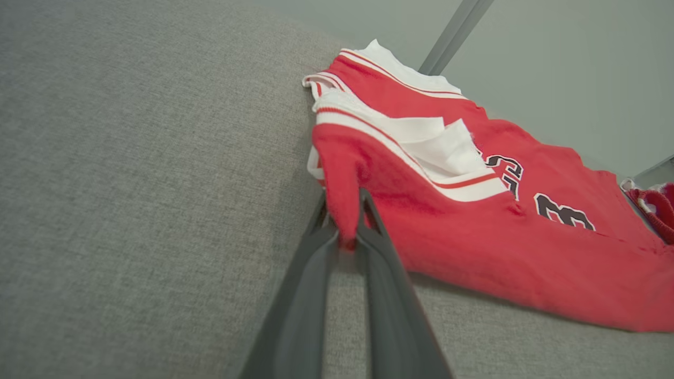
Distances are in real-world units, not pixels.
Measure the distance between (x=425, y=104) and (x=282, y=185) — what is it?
0.572ft

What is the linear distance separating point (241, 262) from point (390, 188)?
7.3cm

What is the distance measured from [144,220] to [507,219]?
206 mm

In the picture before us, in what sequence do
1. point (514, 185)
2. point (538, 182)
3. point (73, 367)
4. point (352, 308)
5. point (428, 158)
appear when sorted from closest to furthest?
point (73, 367) < point (352, 308) < point (428, 158) < point (514, 185) < point (538, 182)

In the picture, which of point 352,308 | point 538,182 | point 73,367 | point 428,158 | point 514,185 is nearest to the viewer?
point 73,367

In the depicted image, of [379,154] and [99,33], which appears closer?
[379,154]

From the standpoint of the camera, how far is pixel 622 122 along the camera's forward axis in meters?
0.74

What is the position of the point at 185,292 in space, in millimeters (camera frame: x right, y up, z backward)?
(-58, -39, -100)

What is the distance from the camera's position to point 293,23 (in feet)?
0.89

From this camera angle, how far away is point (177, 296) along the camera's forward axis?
0.10 metres

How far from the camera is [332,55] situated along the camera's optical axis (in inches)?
10.03

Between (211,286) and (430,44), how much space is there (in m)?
0.66

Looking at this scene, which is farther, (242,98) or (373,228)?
(242,98)

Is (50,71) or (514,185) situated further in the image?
(514,185)

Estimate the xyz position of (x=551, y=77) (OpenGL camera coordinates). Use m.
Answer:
(0.548, 0.287, -0.639)

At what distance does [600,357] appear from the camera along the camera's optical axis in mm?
155

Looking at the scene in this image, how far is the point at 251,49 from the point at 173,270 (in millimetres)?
178

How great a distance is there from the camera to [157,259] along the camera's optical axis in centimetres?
10.2

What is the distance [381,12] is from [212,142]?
1.802 ft

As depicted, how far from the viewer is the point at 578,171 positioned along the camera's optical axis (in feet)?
0.99

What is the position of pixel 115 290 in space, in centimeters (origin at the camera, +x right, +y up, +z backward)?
(-8.0, -3.7, -9.3)

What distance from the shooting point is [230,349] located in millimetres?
96

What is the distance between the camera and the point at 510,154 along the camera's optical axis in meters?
0.25
